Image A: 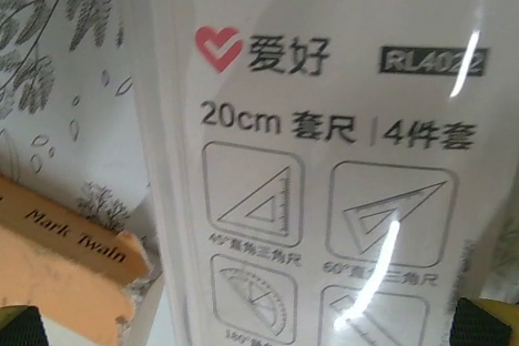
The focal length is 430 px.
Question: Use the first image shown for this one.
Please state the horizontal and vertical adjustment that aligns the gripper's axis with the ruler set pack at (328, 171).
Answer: Right: 1.8 centimetres / up: 2.9 centimetres

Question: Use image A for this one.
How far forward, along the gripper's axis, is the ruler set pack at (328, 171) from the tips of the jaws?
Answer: ~1.6 centimetres

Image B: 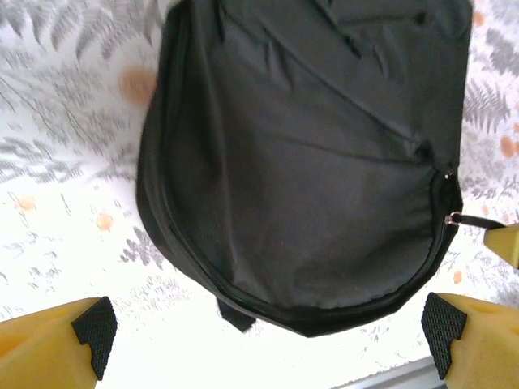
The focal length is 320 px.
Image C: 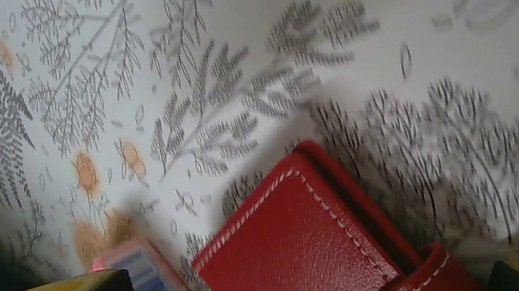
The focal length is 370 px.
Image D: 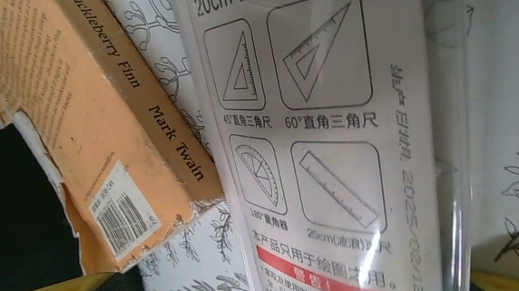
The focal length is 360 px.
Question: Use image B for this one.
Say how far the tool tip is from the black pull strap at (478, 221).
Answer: ~30.2 centimetres

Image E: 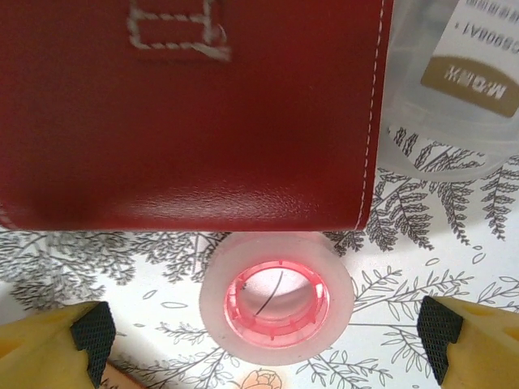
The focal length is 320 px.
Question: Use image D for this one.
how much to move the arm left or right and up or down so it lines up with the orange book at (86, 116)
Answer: Left: 8.0 centimetres / up: 2.4 centimetres

